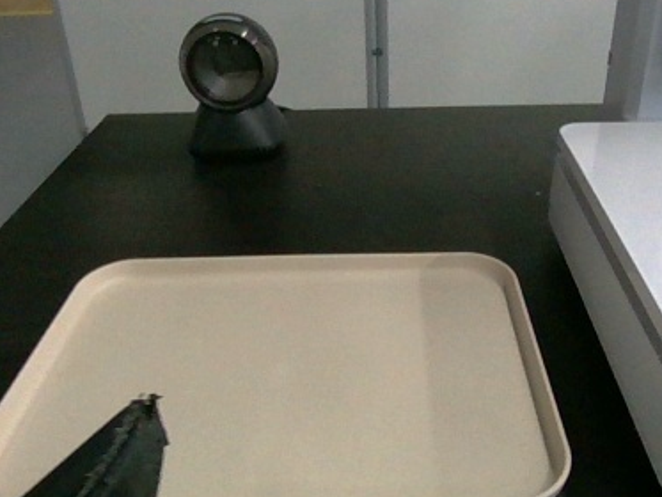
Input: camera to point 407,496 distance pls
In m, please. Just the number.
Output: 0.349
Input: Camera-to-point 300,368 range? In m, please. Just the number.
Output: 0.438
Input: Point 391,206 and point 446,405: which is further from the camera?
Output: point 391,206
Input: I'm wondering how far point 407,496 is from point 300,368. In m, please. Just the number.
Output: 0.116
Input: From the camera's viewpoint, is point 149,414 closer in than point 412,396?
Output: yes
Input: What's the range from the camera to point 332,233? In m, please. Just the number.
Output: 0.581
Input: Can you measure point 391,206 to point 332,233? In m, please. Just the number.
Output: 0.066
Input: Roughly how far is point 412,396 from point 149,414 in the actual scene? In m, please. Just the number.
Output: 0.322
